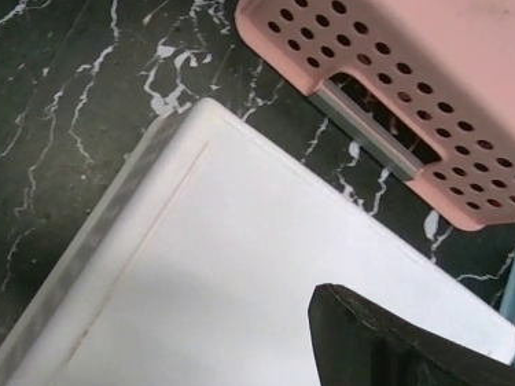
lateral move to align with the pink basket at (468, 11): right by 14 cm
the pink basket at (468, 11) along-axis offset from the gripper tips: 15 cm
